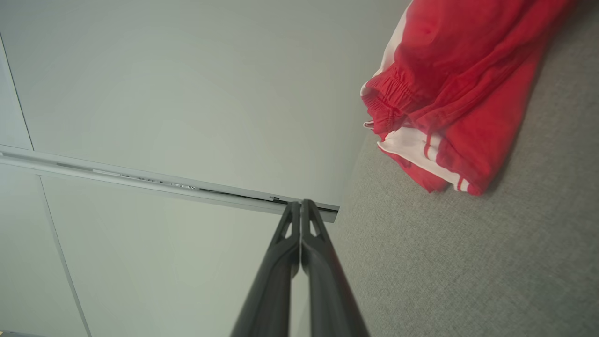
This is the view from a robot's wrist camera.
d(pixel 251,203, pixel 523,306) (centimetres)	69.3
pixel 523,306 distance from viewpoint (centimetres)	14.2
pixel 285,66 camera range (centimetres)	61.0
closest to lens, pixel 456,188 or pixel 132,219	pixel 456,188
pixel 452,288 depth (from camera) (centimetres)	19.5
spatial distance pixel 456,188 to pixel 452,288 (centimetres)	8.7
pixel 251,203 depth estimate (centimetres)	76.3
